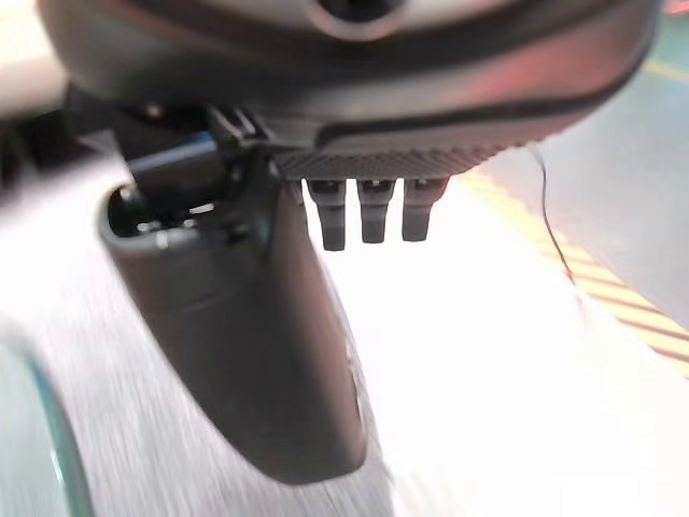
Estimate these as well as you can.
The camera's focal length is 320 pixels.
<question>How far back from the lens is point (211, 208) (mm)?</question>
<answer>around 53 mm</answer>
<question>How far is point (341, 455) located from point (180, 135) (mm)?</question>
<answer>around 79 mm</answer>
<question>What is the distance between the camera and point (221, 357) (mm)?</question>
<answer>around 61 mm</answer>
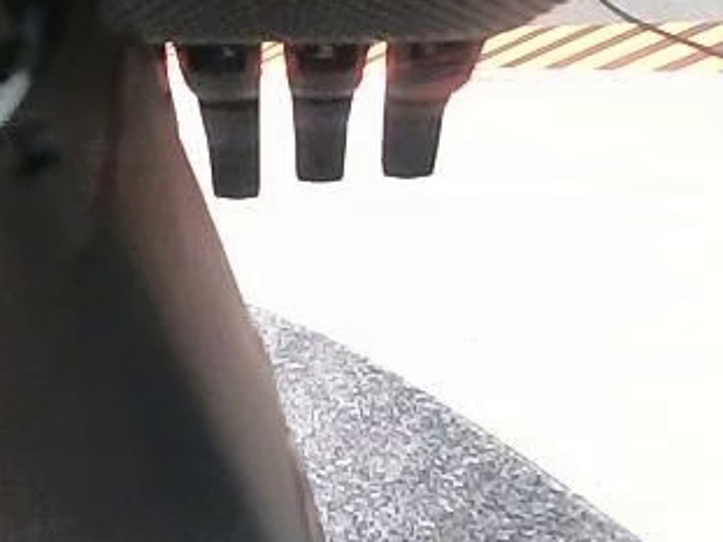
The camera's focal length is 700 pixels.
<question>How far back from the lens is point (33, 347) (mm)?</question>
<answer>around 53 mm</answer>
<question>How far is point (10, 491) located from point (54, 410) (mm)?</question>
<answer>around 8 mm</answer>
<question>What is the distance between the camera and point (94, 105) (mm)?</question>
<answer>around 53 mm</answer>
